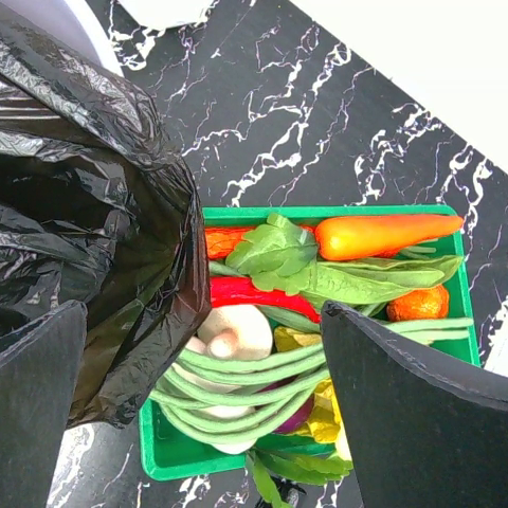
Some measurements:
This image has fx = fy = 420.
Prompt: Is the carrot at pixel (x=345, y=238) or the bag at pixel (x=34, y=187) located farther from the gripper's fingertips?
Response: the carrot

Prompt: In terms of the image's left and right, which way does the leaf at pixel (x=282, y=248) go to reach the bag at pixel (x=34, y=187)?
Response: left

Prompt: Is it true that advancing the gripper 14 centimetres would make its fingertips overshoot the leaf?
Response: nope

